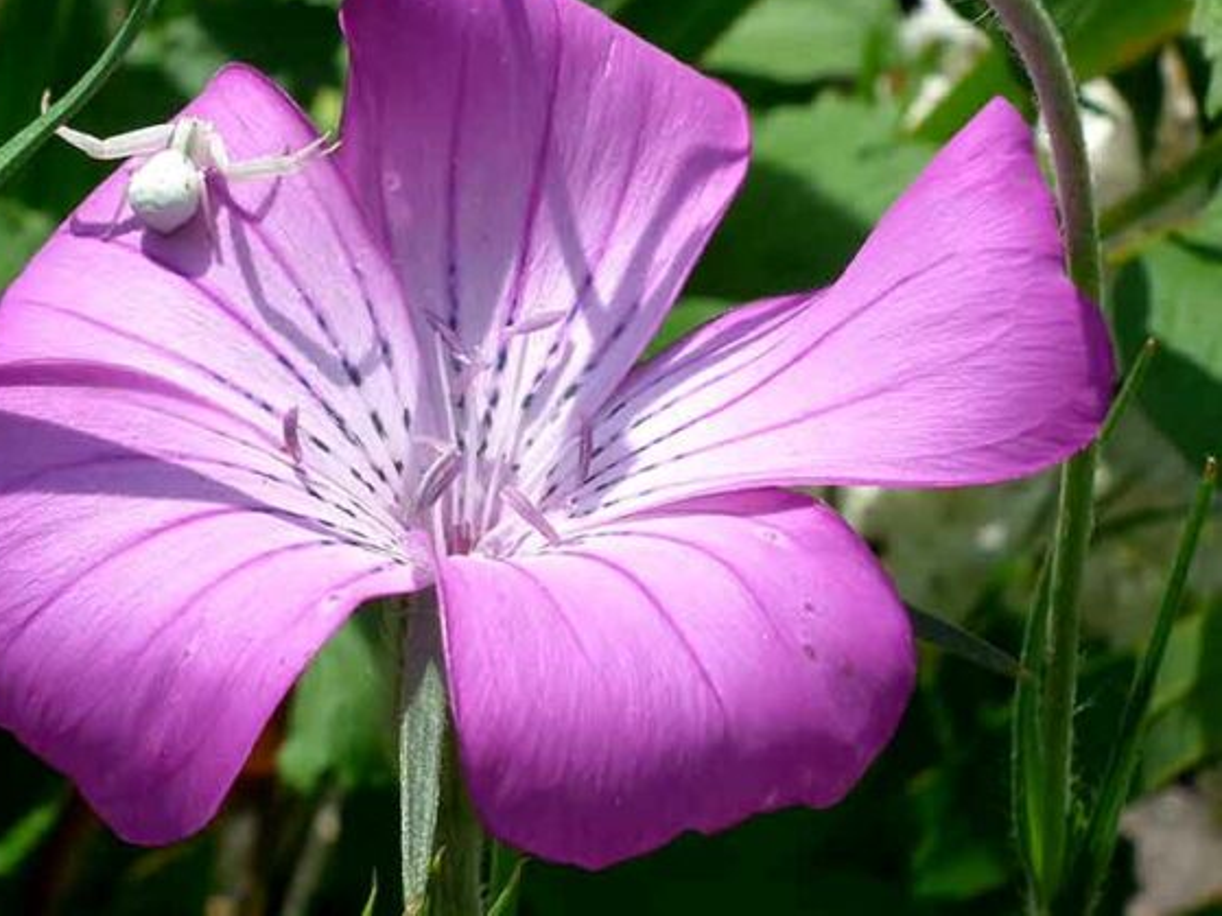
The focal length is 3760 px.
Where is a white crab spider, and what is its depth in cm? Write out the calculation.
Pixel: (182, 167)
Endpoints: (60, 136), (333, 149)
Apparent size = √((333 − 60)² + (149 − 136)²) = 273 px
Physical size ≈ 1.0 cm
Depth = focal length × physical size / apparent size = 3760 × 1.0 / 273 = 13.8 cm
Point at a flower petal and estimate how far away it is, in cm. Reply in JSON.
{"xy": [103, 576], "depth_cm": 12.8}
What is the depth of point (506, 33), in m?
0.14
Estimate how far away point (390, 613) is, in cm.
13.2
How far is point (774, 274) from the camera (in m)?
0.19
